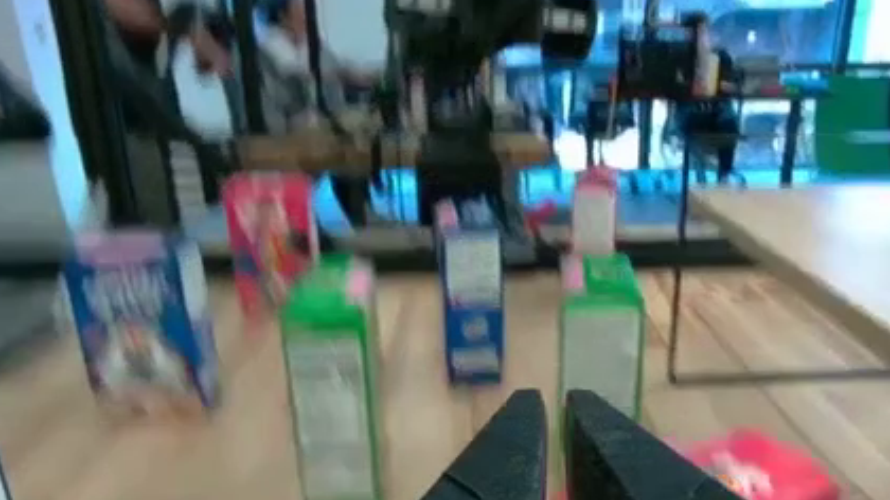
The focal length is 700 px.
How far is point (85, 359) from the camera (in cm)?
45.4
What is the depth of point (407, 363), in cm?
48.2
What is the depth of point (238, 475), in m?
0.367
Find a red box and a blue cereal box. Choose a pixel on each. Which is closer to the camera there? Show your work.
Red box: at (268, 198), depth: about 62.3 cm
Blue cereal box: at (132, 272), depth: about 43.3 cm
Comparison: 43.3 < 62.3
Answer: blue cereal box
